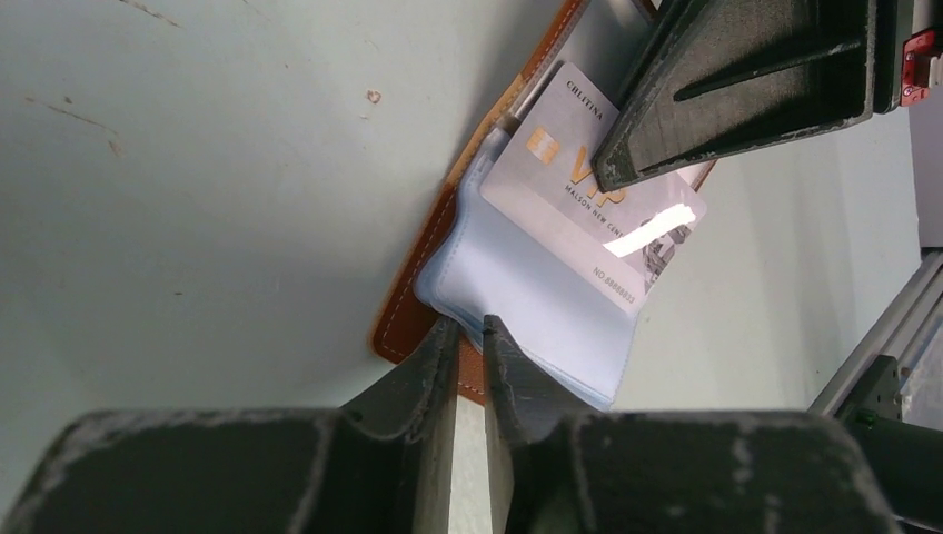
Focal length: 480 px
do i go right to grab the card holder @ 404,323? No
